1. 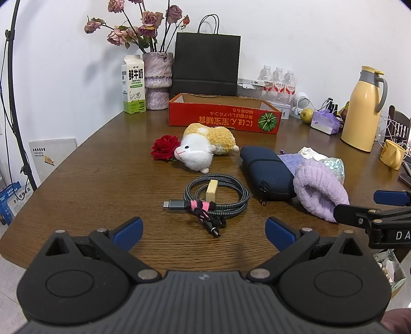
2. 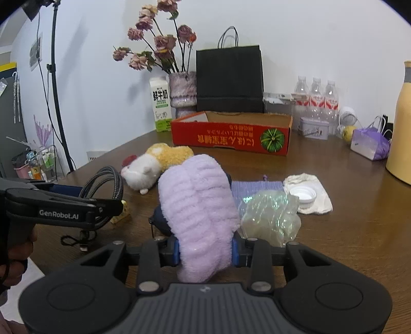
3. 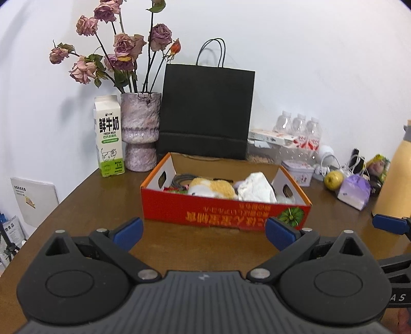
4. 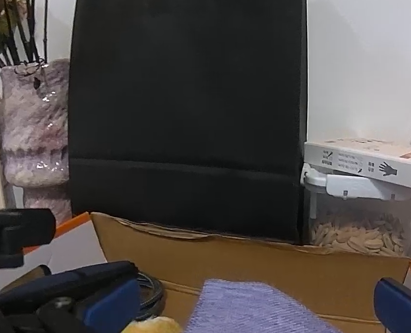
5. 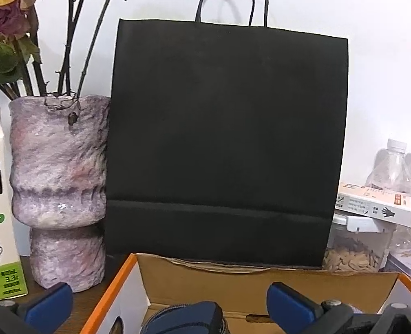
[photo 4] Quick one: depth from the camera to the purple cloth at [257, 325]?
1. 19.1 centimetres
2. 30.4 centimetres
1

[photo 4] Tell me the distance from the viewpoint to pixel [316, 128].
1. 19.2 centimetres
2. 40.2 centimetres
2

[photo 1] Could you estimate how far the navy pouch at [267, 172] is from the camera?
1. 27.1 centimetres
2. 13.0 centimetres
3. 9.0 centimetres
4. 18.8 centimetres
1

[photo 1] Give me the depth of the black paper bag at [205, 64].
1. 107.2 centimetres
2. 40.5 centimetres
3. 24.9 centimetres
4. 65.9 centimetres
4

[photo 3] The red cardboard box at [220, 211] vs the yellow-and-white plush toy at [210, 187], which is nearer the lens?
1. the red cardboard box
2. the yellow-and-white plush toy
1

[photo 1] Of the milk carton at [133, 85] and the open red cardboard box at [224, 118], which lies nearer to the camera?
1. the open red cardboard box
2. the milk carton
1

